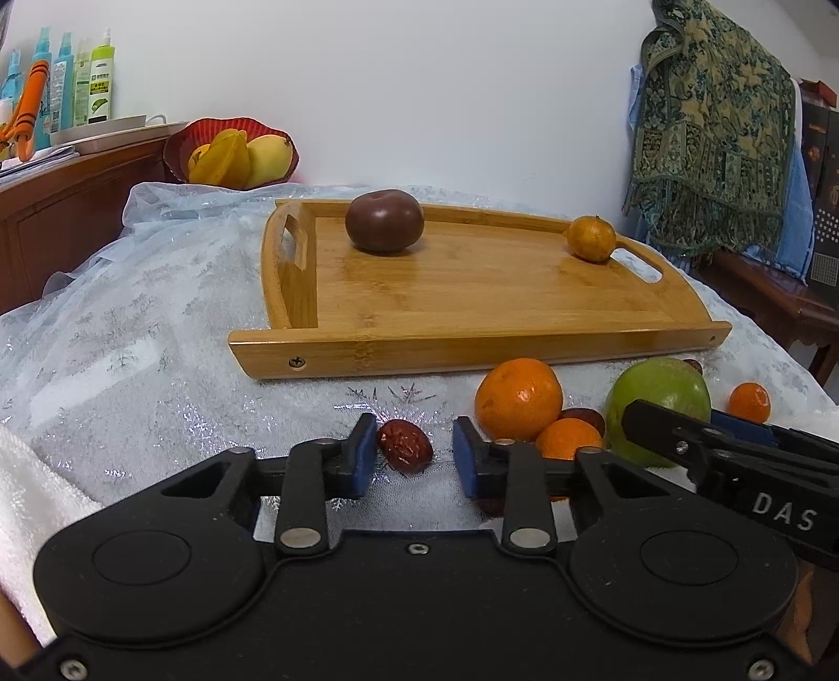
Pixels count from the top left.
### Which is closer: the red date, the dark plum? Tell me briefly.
It looks like the red date is nearer.

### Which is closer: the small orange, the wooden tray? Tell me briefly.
It looks like the wooden tray is nearer.

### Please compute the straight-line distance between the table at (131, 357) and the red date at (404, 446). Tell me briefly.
I'd say 169 mm.

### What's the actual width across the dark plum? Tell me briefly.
About 65 mm.

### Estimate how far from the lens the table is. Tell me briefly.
Its depth is about 185 mm.

